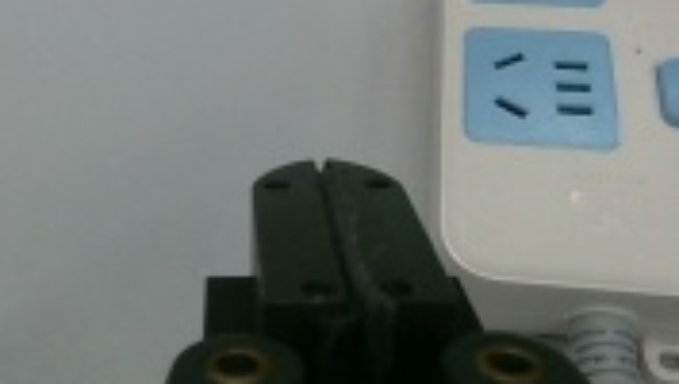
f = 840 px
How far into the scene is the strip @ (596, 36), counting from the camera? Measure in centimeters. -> The camera is 21.0 cm from the strip @ (596, 36).
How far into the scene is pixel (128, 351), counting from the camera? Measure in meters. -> 0.198 m, roughly.
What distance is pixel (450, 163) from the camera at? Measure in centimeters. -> Depth: 19.2 cm.
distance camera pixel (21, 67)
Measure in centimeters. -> Roughly 24.3 cm.
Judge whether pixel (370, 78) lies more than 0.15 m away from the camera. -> Yes
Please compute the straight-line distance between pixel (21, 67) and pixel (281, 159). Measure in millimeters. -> They're about 87 mm apart.
